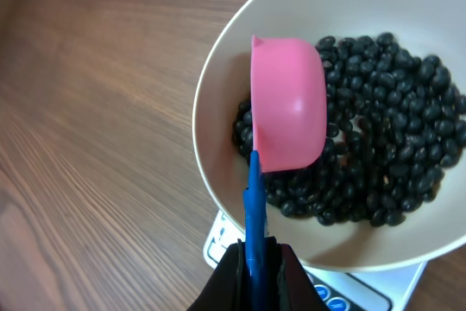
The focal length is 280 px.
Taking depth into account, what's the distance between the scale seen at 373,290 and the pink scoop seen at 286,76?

About 14.8 cm.

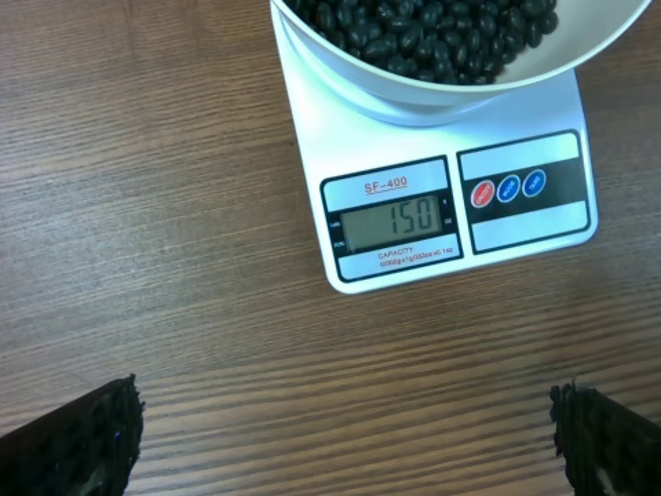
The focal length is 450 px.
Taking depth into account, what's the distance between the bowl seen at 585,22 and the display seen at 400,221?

About 12.0 cm.

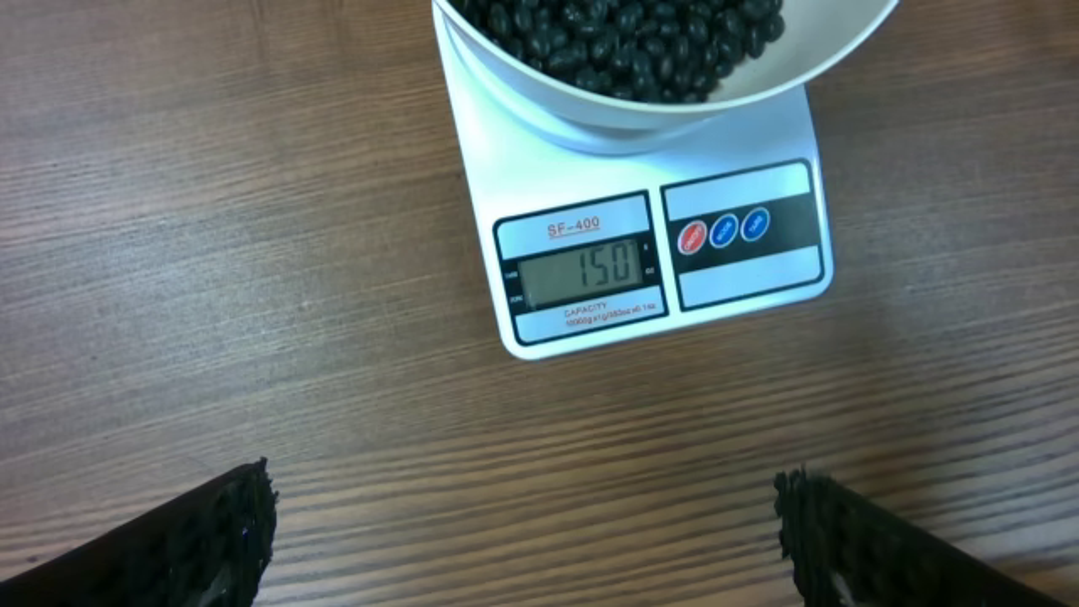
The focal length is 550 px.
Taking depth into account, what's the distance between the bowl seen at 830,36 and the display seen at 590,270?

About 11.8 cm.

